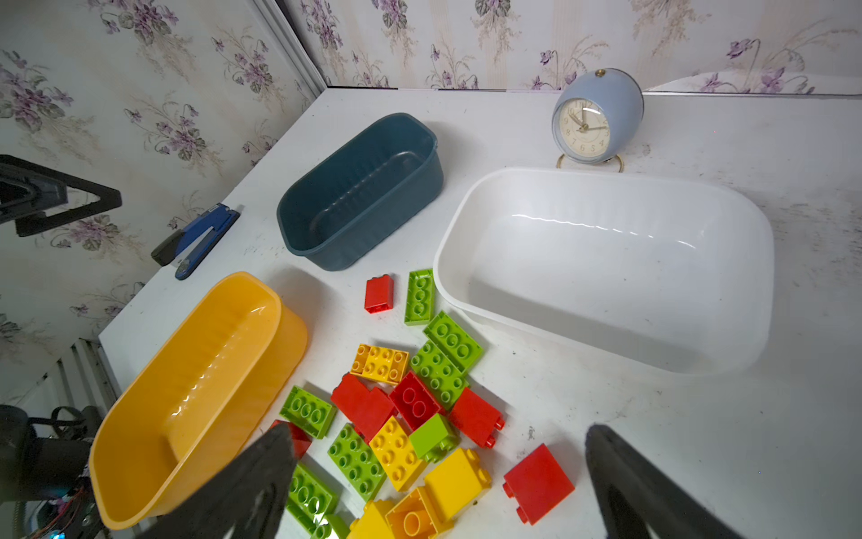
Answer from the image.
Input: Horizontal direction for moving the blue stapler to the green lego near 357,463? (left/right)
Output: right
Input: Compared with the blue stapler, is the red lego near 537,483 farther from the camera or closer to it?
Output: closer
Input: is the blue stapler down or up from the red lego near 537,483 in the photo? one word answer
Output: up
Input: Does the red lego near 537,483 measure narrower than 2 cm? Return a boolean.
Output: false
